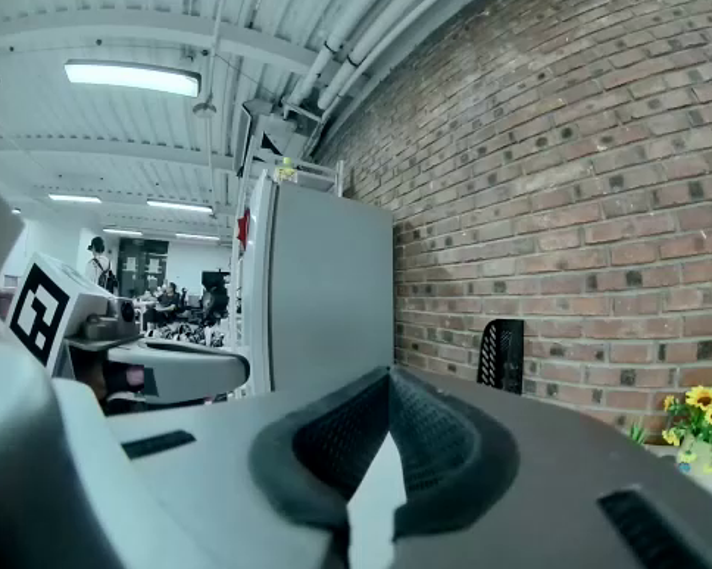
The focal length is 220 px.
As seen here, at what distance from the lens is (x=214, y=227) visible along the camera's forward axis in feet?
11.148

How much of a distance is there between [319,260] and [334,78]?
1262 mm

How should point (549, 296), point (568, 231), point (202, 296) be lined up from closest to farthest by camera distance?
1. point (568, 231)
2. point (549, 296)
3. point (202, 296)

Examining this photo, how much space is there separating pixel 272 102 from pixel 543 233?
92.93 inches

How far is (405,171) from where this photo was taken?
93.8cm

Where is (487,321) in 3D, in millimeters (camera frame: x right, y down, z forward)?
(404, 123, 616)

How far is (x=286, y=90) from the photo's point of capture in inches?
60.10

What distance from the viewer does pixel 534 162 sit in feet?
1.479

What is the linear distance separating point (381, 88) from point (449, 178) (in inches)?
37.79

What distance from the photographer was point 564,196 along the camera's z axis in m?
0.396

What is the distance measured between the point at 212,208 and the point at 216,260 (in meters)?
1.129

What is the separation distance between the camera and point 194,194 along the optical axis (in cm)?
294.8

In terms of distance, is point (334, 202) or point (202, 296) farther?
point (202, 296)

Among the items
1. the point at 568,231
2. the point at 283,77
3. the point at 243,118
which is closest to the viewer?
the point at 568,231

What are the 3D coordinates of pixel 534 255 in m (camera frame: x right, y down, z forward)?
(0.482, -0.071, 0.483)

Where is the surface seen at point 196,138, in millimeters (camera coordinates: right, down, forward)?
(-1963, -1643, 2074)

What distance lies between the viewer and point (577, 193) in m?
0.365

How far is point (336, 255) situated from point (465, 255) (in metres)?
0.450

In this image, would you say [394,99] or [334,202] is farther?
[394,99]

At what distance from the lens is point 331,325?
77.3 centimetres

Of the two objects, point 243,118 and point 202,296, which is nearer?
point 243,118

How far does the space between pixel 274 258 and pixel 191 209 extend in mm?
3430

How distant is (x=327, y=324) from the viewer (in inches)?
30.13
